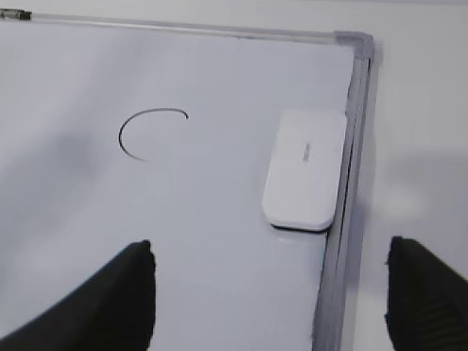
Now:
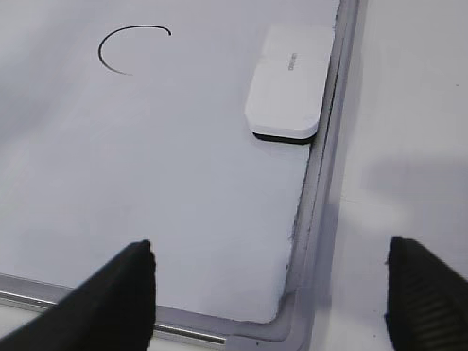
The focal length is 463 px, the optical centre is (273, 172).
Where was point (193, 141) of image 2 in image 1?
[212, 231]
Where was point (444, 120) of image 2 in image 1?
[458, 204]
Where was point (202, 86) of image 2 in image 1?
[220, 172]
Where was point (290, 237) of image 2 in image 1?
[310, 337]
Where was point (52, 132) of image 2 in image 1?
[76, 224]
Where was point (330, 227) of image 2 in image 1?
[349, 322]
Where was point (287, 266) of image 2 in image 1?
out of view
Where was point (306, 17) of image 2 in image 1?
[318, 96]
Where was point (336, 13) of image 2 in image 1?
[347, 92]
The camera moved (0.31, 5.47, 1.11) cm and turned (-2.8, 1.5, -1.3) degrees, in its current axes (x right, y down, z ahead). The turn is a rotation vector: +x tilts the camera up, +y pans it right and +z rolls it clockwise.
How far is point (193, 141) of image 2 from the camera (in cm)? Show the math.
In image 1: (212, 231)
Lens distortion: small
Corrected for the turn = (212, 231) rotated by (2.8, -1.5, 1.3) degrees = (199, 207)
Parallax in y = 207 - 141 = 66 px
Pixels from centre = 207 - 172 = 35 px
Depth = (focal length * move down - pixels from centre * move ahead) / parallax = (463 * 5.47 - 35 * 1.11) / 66 = (2532.61 - 38.85) / 66 = 2493.76 / 66 = 37.8 cm
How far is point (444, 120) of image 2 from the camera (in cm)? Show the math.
In image 1: (458, 204)
Lens distortion: small
Corrected for the turn = (458, 204) rotated by (2.8, -1.5, 1.3) degrees = (443, 185)
Parallax in y = 185 - 120 = 65 px
Pixels from centre = 185 - 172 = 13 px
Depth = (focal length * move down - pixels from centre * move ahead) / parallax = (463 * 5.47 - 13 * 1.11) / 65 = (2532.61 - 14.43) / 65 = 2518.18 / 65 = 38.7 cm
